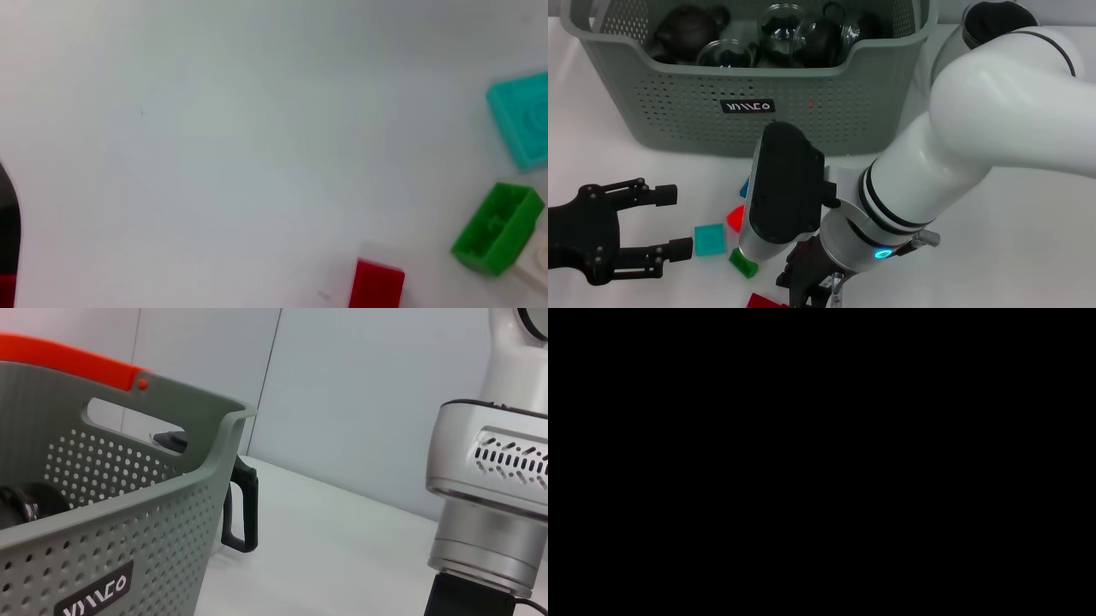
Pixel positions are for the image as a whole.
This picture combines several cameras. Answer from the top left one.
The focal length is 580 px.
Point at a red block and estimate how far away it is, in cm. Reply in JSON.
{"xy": [375, 290], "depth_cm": 19.5}
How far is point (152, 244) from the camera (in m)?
0.21
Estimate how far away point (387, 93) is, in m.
0.23
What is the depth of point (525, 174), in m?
0.21
